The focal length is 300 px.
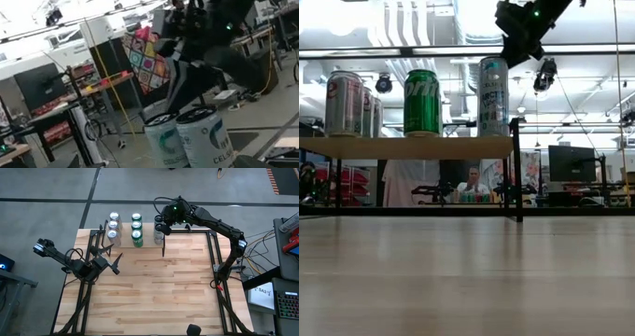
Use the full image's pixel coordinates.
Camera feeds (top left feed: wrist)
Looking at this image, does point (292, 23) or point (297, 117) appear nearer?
point (297, 117)

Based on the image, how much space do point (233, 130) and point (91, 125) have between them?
168.3cm

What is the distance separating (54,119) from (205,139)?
127.26 inches

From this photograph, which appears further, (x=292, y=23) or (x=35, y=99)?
(x=292, y=23)

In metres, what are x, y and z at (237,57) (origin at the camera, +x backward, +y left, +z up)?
(-0.339, -0.097, 0.028)

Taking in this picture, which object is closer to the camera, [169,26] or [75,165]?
[75,165]

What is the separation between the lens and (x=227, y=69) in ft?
1.105

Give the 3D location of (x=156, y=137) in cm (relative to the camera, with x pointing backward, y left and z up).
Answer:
(-38.0, -0.9, -7.0)

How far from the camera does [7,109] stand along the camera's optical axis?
3.774m

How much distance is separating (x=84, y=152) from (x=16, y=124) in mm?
884

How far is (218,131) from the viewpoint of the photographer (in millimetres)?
341

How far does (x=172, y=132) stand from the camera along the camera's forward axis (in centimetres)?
37.7

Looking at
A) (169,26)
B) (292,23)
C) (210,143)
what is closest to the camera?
(210,143)

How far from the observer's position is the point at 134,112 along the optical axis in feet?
16.029

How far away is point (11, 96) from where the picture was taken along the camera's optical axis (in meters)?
3.861

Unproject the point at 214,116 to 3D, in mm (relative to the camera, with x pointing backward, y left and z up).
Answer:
(-342, -75, -38)

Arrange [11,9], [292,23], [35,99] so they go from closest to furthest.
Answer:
[35,99], [11,9], [292,23]

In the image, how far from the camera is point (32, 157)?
2798 millimetres

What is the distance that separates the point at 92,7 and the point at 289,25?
3.337 m

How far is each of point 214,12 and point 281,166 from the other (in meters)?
0.534

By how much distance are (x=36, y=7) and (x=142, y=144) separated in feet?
9.324

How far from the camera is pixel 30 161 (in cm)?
275.4

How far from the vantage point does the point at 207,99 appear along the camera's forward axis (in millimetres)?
4794
